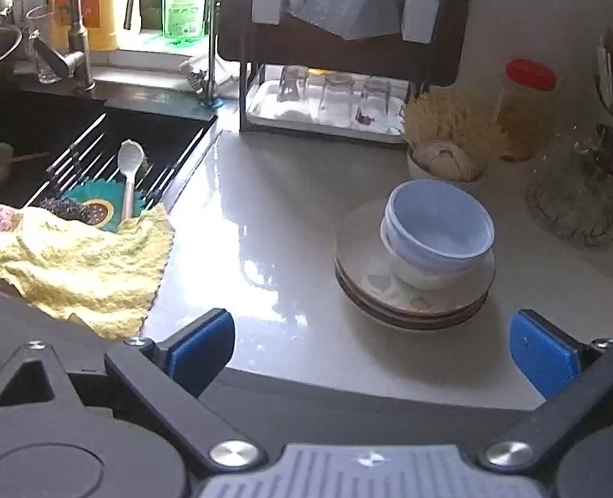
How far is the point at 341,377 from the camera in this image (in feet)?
1.533

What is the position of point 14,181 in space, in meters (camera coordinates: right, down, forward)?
(-0.635, -0.127, 0.858)

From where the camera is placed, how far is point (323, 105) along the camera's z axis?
2.591 ft

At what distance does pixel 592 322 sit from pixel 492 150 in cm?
28.6

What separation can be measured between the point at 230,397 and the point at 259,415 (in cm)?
3.5

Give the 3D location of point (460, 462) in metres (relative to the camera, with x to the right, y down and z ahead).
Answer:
(0.021, 0.031, 0.059)

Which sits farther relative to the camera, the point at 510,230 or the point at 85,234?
the point at 510,230

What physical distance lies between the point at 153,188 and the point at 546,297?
25.13 inches

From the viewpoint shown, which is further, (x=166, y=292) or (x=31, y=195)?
(x=31, y=195)

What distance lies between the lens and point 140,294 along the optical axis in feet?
1.678

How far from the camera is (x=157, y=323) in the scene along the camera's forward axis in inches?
19.47

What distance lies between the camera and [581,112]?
731 mm

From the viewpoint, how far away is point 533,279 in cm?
57.6

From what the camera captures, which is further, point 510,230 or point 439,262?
point 510,230

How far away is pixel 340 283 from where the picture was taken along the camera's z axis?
0.512 metres

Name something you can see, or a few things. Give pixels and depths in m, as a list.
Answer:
- dark sink (30, 139): 0.889 m
- pale grey tabletop (273, 251): 0.581 m
- bowls (437, 233): 0.545 m
- red-lidded jar (524, 108): 0.724 m
- yellow cloth (82, 264): 0.532 m

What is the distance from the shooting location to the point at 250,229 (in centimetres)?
60.8

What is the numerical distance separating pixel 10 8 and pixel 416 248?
1.051 metres
